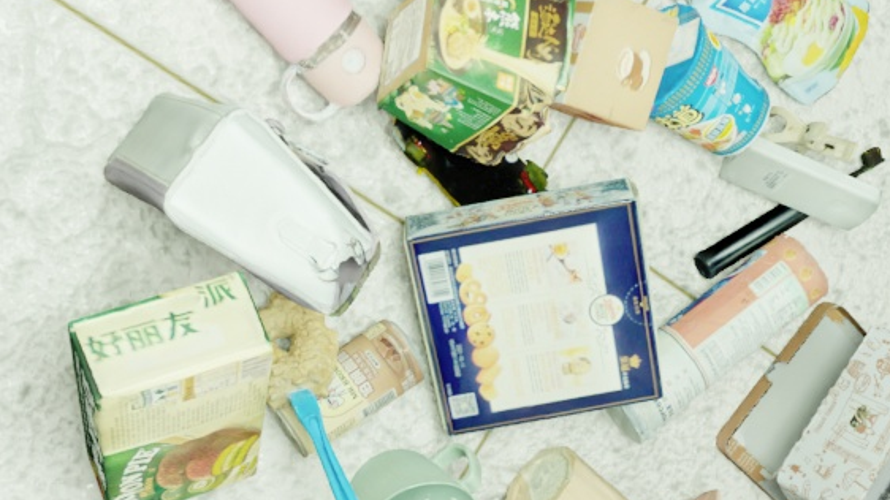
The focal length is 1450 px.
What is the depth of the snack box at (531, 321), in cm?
114.8
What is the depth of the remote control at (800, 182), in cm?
126.1
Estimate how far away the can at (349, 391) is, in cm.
112.9
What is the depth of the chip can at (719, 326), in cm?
125.2
